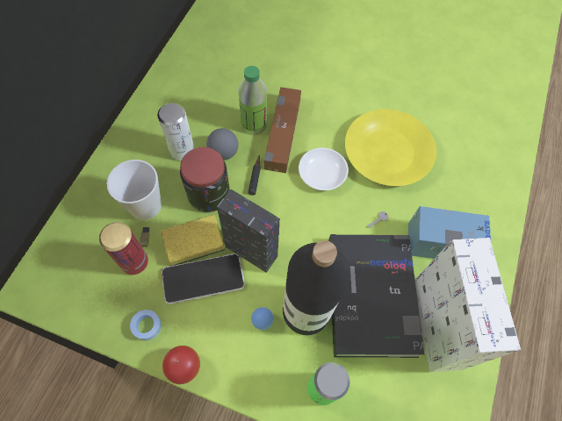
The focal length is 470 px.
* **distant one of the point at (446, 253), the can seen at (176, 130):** The can seen at (176, 130)
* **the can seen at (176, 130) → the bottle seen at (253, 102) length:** 162 millimetres
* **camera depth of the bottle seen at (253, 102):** 936 millimetres
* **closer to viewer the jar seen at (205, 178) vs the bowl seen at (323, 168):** The jar
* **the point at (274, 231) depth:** 769 millimetres
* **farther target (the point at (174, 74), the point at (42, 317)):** The point at (174, 74)
